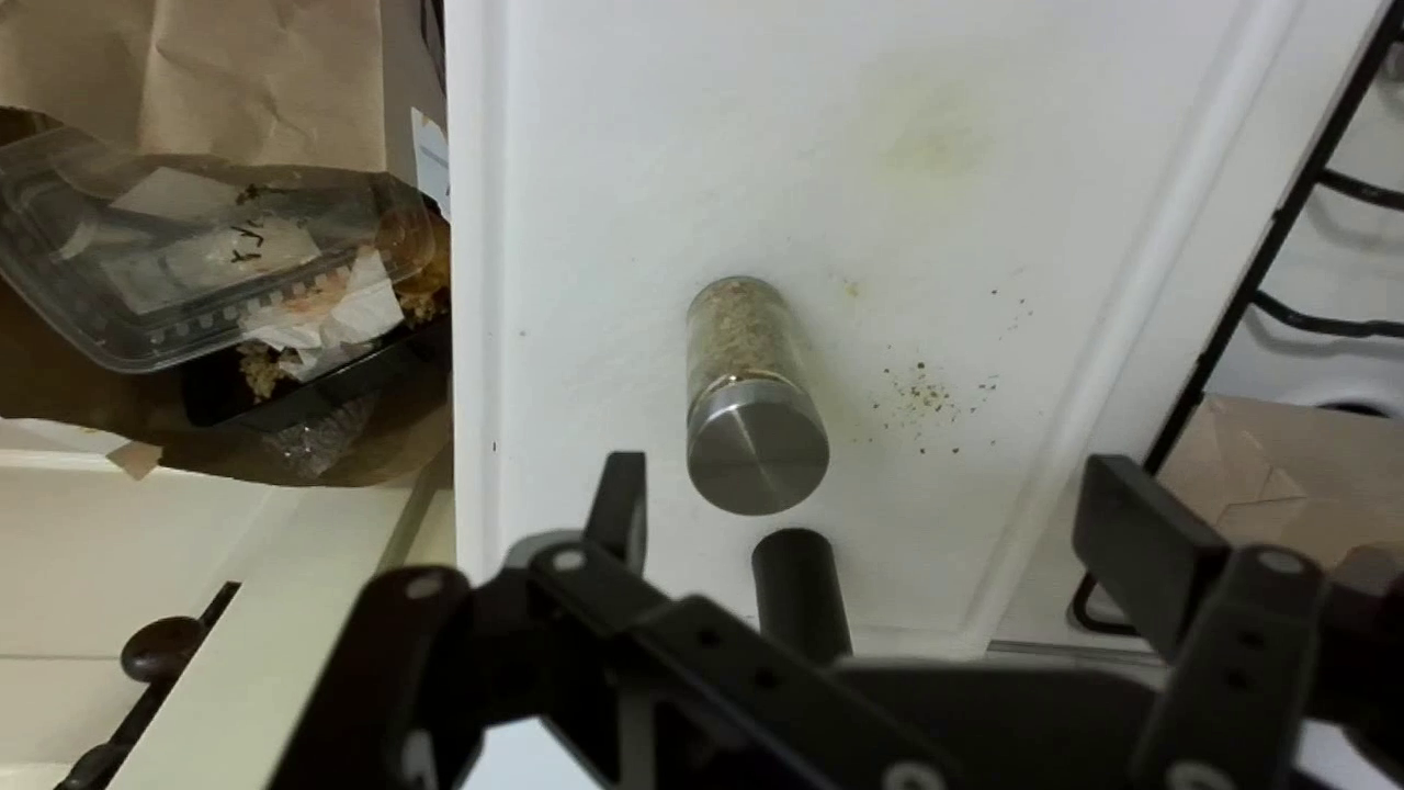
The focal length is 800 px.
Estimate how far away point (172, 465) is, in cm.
51.2
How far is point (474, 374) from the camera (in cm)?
34.4
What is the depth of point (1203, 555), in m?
0.123
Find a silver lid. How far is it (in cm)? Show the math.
Pixel: (758, 442)
Edge pixels: (688, 447), (828, 447)
Apparent span = 828 - 688 = 140 px
True span ~ 4.3 cm
Distance from the camera = focal length * true span / apparent span = 800 * 4.3 / 140 = 24.6 cm
